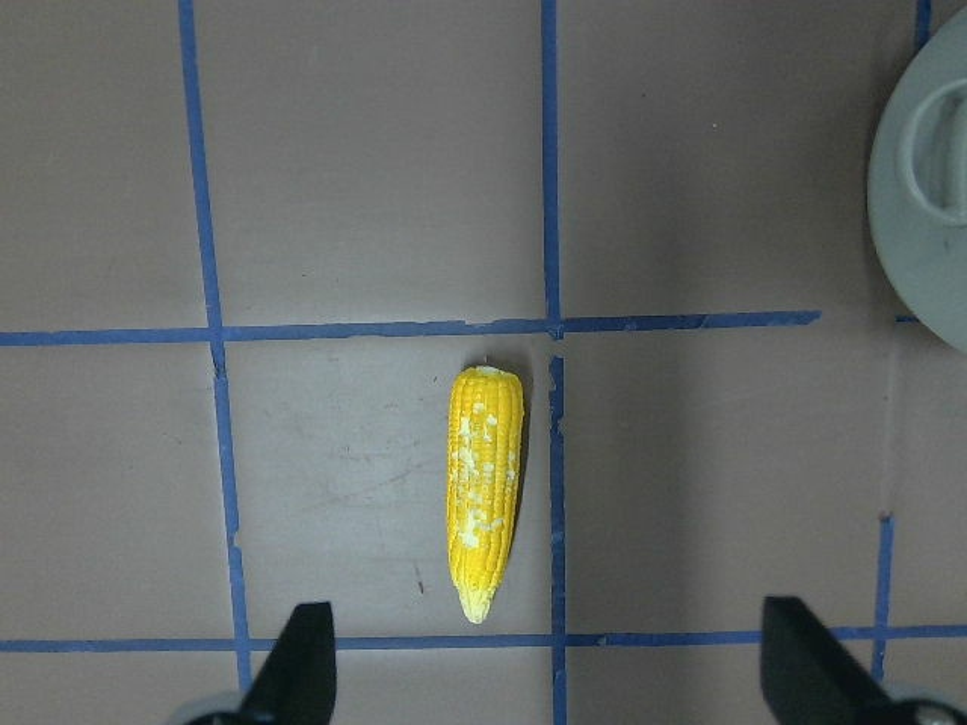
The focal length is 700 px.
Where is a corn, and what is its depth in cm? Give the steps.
Location: (488, 396)
Opposite edges: (479, 623), (487, 368)
Apparent size = √((487 - 479)² + (623 - 368)²) = 255 px
Actual size ≈ 17.4 cm
Distance = focal length × actual size / apparent size = 700 × 17.4 / 255 = 47.8 cm
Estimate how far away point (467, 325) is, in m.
0.482
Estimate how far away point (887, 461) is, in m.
0.494
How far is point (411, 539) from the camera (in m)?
0.508
